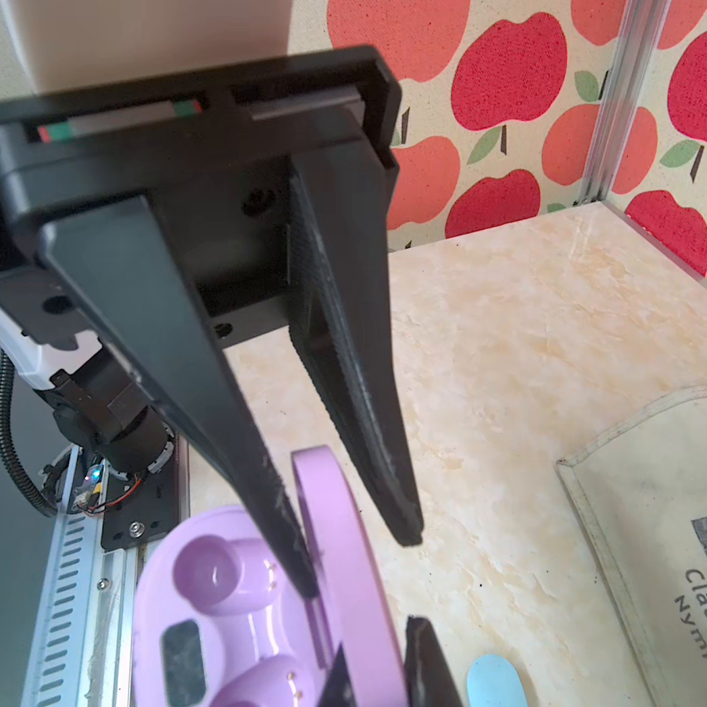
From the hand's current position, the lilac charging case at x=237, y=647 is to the left.
